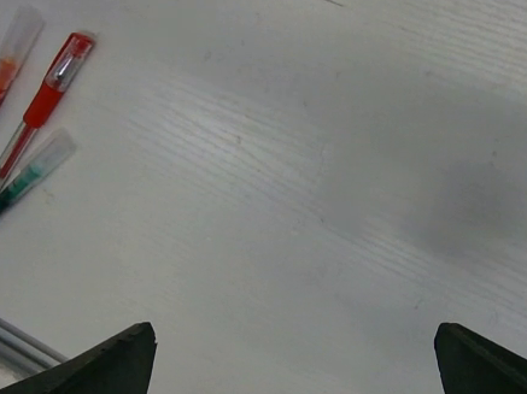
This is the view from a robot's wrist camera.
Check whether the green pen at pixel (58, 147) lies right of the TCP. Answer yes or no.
no
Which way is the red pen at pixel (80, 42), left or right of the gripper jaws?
left
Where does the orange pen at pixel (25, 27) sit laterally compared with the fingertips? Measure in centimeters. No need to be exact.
15 centimeters left
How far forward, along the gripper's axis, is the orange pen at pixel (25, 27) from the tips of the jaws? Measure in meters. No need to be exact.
0.19 meters
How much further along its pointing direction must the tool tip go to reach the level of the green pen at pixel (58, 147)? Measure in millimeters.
149 millimeters
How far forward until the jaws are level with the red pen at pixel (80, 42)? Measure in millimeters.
168 millimeters
